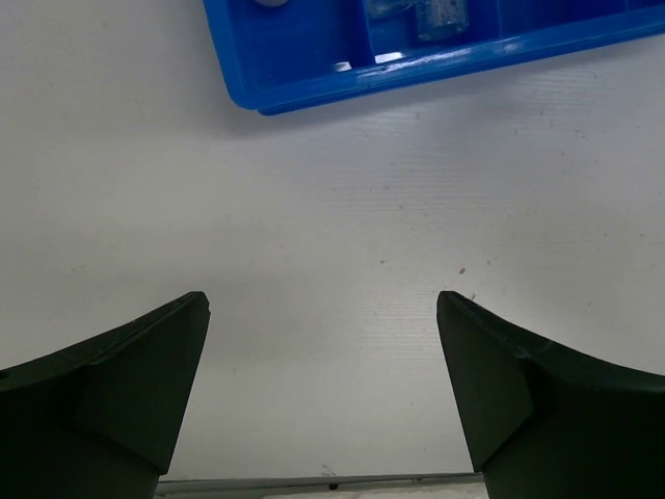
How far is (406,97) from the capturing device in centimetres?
32.1

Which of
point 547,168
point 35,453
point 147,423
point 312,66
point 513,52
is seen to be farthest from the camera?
point 547,168

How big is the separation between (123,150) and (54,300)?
0.477 ft

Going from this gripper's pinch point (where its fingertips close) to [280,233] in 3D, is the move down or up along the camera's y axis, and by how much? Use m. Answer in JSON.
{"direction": "up", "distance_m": 0.035}

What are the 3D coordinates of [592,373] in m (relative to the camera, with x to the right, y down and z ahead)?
(0.046, 0.021, 0.071)

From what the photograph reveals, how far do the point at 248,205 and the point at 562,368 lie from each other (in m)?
0.29

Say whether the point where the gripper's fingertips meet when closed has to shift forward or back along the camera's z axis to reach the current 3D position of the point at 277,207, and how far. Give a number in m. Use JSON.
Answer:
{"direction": "forward", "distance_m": 0.187}

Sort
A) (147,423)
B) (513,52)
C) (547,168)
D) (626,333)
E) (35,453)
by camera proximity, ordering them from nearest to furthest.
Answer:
(35,453) → (147,423) → (513,52) → (547,168) → (626,333)

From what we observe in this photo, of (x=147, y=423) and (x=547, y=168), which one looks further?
(x=547, y=168)

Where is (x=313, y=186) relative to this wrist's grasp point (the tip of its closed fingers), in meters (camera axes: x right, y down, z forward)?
(-0.012, -0.073, 0.185)

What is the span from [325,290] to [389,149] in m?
0.13

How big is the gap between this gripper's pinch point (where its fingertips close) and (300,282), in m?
0.20

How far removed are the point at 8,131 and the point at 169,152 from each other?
12.5cm

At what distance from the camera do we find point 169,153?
324 mm

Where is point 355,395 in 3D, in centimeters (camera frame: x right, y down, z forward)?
(1.9, 13.0, 37.8)

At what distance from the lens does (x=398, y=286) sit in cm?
35.5

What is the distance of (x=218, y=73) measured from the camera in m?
0.31

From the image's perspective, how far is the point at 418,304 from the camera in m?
0.36

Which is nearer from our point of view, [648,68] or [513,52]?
[513,52]

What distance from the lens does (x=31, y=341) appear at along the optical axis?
354 mm

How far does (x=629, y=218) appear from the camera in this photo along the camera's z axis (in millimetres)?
348

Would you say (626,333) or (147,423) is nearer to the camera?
(147,423)

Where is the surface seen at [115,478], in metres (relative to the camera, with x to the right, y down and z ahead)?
(-0.048, 0.049, 0.088)

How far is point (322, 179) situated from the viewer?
333 millimetres

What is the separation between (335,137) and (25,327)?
31.5 centimetres

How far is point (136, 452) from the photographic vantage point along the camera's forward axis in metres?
0.10

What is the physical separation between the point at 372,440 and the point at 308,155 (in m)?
0.27
